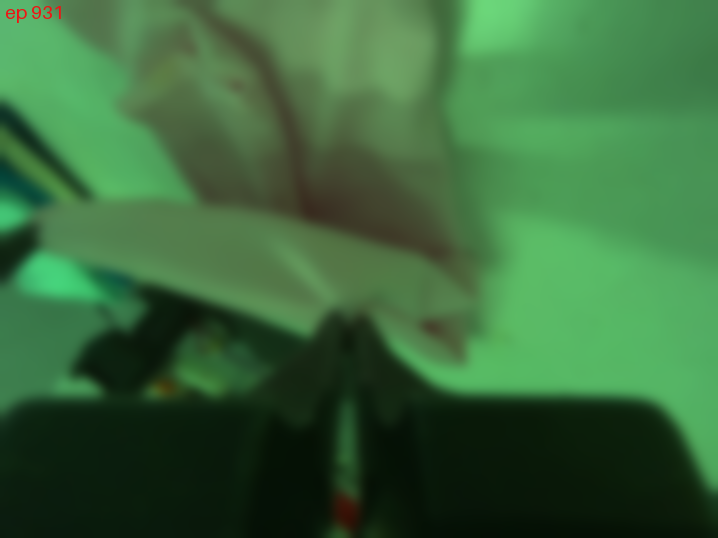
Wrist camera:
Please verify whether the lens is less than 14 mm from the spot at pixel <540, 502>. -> Nope.
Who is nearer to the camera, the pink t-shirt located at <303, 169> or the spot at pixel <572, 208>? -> The spot at pixel <572, 208>.
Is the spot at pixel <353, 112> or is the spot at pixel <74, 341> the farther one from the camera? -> The spot at pixel <74, 341>.
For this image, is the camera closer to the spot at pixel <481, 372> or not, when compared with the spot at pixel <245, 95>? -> Nope.
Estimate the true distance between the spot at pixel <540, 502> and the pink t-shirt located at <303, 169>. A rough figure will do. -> 213 mm.
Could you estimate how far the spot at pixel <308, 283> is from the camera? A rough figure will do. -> 156 mm.
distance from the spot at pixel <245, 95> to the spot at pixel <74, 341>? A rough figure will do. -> 794 mm.
